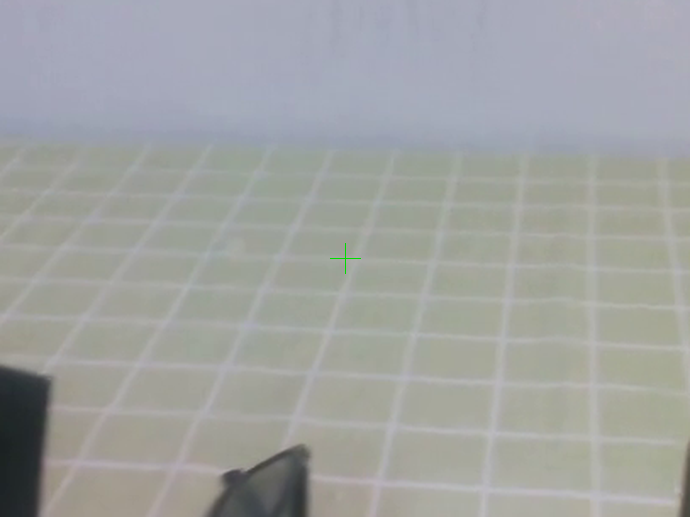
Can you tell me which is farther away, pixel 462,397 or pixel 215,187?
Pixel 215,187.
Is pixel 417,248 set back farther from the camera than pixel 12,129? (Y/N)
N.
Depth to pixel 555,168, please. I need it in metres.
0.76 m.
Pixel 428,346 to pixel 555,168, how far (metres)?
0.26 m.
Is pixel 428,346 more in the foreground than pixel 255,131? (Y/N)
Y.
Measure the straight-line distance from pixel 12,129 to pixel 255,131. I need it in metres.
0.20 m.
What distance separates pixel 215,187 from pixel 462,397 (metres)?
0.31 m.
